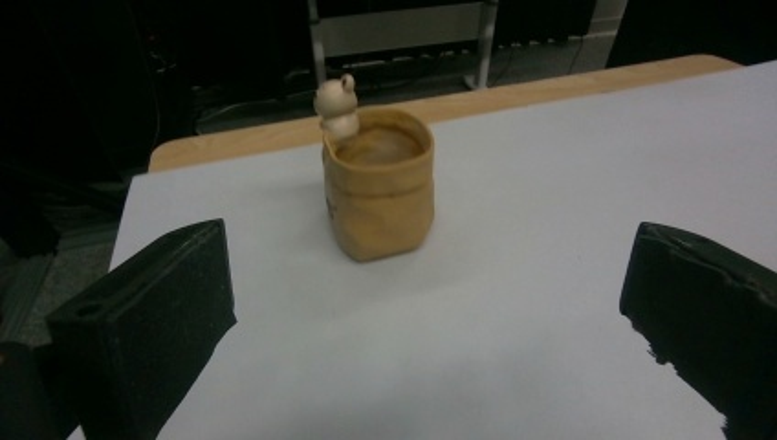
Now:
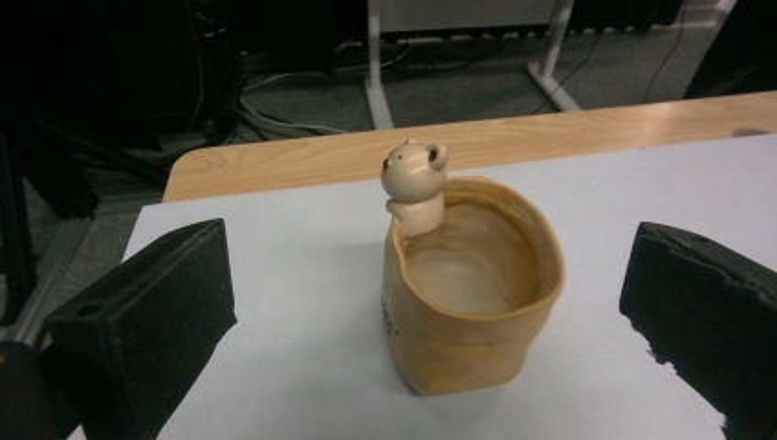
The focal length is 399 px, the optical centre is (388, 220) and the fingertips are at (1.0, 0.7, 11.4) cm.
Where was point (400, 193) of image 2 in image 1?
[326, 110]
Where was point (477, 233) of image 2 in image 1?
[389, 152]
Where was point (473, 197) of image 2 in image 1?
[380, 120]
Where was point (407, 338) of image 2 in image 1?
[342, 206]
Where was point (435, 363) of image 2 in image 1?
[363, 222]
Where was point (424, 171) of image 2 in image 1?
[340, 94]
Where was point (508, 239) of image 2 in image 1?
[407, 147]
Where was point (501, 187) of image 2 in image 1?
[397, 111]
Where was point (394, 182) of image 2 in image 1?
[321, 104]
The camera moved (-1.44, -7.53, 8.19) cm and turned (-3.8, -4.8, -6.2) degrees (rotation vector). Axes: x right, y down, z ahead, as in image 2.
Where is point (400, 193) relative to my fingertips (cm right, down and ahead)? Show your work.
Match in image 1: (326, 110)
Lens distortion: small
Corrected for the turn = (326, 110) rotated by (3.8, 4.8, 6.2) degrees = (373, 78)
Shift in y = 78 − 193 = -115 px
Pixels from centre = 78 − 220 = -142 px
Depth = (focal length × move down − pixels from centre × move ahead) ÷ shift = (399 × (-7.53) − (-142) × 8.19) ÷ (-115) = (-3004.47 − (-1162.98)) ÷ (-115) = -1841.49 ÷ (-115) = 16.0 cm
Right of the camera = (x − centre x) × depth ÷ focal length = (400 − 388) × 16.0 ÷ 399 = 0.5 cm
Down from the camera = (y − centre y) × depth ÷ focal length = (193 − 220) × 16.0 ÷ 399 = -1.1 cm
From the fingertips = (right, down, depth) − fingertips = (0.5, -1.1, 16.0) − (1.0, 0.7, 11.4) = (-0.5, -1.8, 4.6) cm
Would the fingertips close on that exact spot? no
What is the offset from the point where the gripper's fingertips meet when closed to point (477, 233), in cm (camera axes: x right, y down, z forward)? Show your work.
Match in image 1: (389, 152)
Lens distortion: small
Corrected for the turn = (389, 152) rotated by (3.8, 4.8, 6.2) degrees = (432, 126)
Shift in y = 126 − 233 = -107 px
Pixels from centre = 126 − 220 = -94 px
Depth = (focal length × move down − pixels from centre × move ahead) ÷ shift = (399 × (-7.53) − (-94) × 8.19) ÷ (-107) = (-3004.47 − (-769.86)) ÷ (-107) = -2234.61 ÷ (-107) = 20.9 cm
Right of the camera = (x − centre x) × depth ÷ focal length = (477 − 388) × 20.9 ÷ 399 = 4.7 cm
Down from the camera = (y − centre y) × depth ÷ focal length = (233 − 220) × 20.9 ÷ 399 = 0.7 cm
From the fingertips = (right, down, depth) − fingertips = (4.7, 0.7, 20.9) − (1.0, 0.7, 11.4) = (3.7, 0.0, 9.5) cm
Would the fingertips close on that exact spot? no
